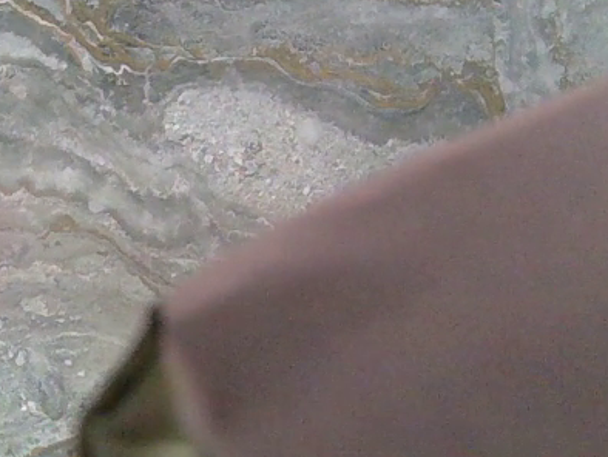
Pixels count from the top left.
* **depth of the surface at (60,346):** 23.5 centimetres
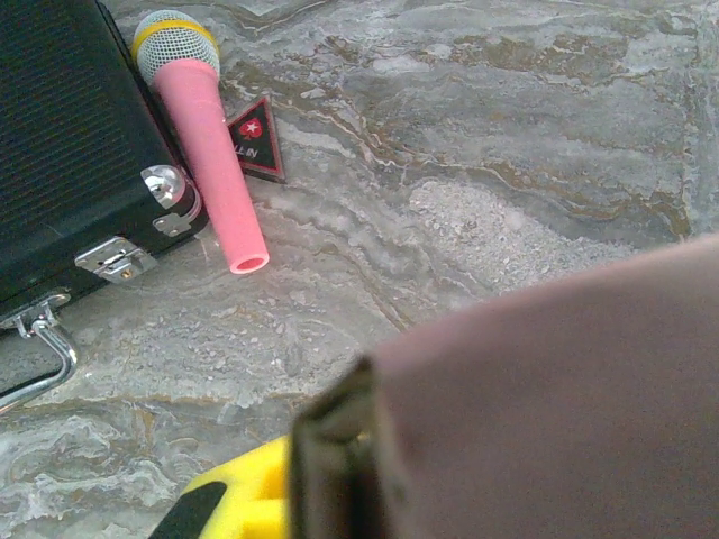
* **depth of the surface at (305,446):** 7.4 centimetres
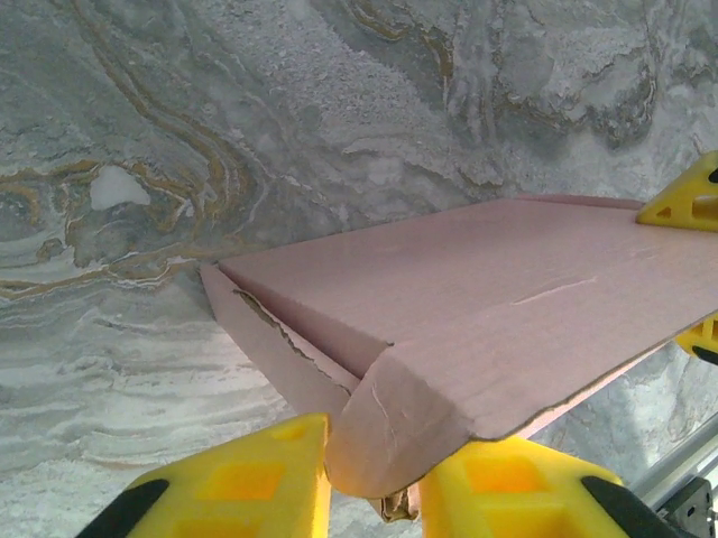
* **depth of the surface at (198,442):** 19.5 centimetres
